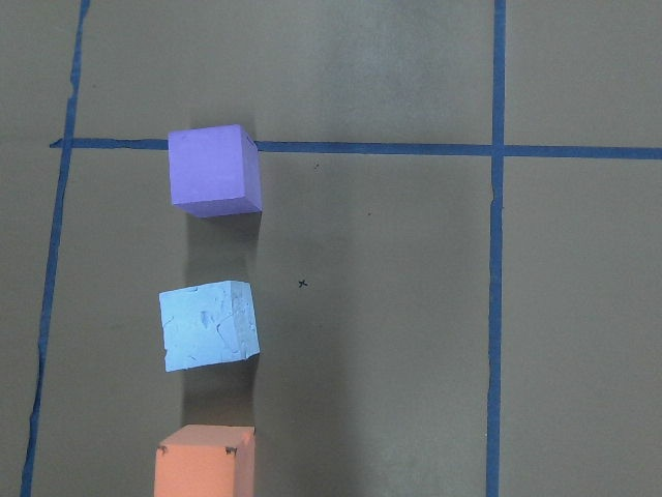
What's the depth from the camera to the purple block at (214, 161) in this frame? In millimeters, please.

378mm

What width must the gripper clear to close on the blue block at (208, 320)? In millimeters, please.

76mm

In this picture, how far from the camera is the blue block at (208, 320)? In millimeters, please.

367mm

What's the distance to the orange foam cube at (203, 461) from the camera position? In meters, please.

0.349m

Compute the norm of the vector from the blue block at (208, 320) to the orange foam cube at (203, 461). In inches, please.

4.0in

